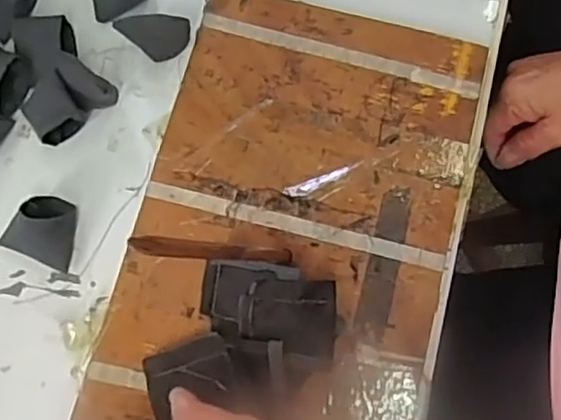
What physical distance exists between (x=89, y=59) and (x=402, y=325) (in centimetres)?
25.5

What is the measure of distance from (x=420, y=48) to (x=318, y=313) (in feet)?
0.554

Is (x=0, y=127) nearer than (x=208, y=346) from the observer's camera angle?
No

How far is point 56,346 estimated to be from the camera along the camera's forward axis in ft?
1.324

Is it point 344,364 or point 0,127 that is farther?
point 0,127

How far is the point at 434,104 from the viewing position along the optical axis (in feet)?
1.247

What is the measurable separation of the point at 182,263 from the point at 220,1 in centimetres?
16.2

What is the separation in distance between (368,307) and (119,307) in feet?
0.459

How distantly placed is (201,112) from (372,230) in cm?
12.4

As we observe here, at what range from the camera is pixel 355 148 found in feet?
1.256

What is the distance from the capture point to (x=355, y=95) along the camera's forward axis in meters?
0.385

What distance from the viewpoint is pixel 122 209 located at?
40.7cm

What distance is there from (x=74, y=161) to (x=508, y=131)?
28.4 centimetres

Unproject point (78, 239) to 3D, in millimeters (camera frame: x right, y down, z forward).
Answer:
(-117, 14, 409)

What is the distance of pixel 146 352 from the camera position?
0.384 metres

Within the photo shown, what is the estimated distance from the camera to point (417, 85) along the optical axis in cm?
38.2

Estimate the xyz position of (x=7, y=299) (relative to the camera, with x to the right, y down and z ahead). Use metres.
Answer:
(-0.155, 0.048, 0.410)

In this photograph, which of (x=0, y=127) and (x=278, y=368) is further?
(x=0, y=127)

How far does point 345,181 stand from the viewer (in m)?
0.382

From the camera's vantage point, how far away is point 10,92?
41.7 cm

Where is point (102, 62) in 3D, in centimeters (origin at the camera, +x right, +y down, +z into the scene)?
(-11.2, -9.6, 42.0)
